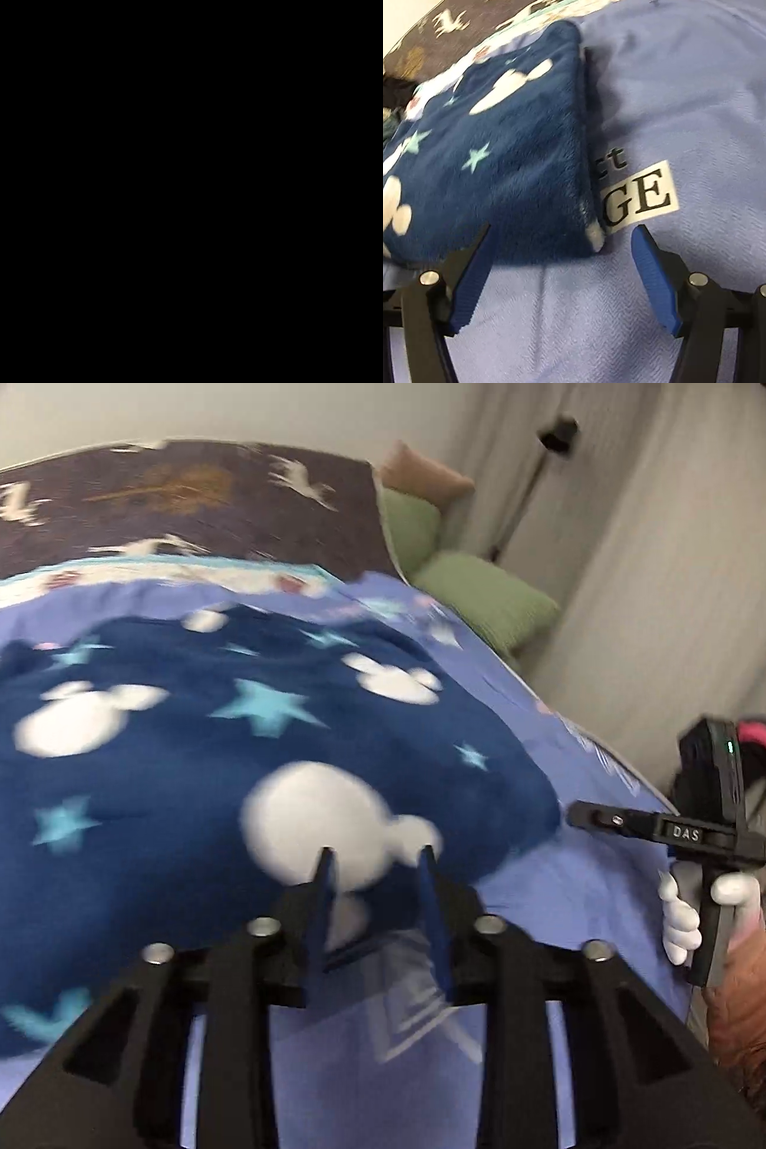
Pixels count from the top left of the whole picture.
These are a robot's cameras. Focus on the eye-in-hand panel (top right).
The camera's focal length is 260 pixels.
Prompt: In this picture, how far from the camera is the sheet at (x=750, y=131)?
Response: That's 13.8 cm.

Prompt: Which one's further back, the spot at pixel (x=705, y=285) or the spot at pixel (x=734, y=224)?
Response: Looks like the spot at pixel (x=734, y=224).

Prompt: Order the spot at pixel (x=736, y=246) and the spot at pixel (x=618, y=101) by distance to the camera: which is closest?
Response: Should be the spot at pixel (x=736, y=246).

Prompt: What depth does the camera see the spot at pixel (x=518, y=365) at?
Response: Estimated at 12.8 cm.

